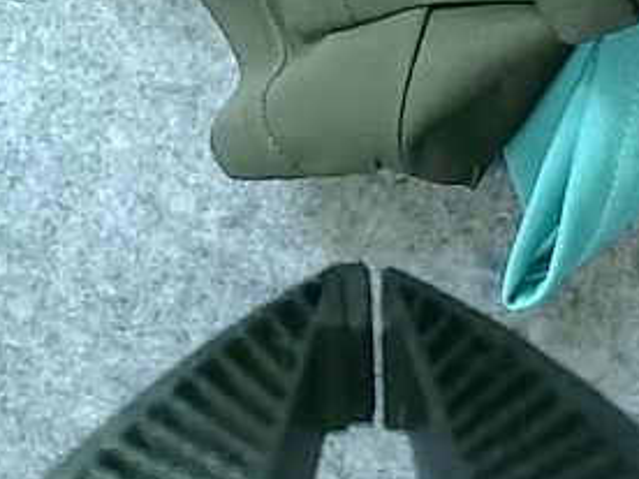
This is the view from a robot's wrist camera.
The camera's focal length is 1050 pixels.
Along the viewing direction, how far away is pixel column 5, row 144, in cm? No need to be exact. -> 26 cm.
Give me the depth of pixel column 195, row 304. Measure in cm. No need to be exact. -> 26 cm.
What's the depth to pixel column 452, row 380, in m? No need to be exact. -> 0.11 m.
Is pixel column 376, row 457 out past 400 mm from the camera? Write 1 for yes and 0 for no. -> 0
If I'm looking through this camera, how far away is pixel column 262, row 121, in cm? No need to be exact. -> 21 cm.
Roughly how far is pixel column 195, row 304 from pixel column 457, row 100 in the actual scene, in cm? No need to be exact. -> 10 cm.
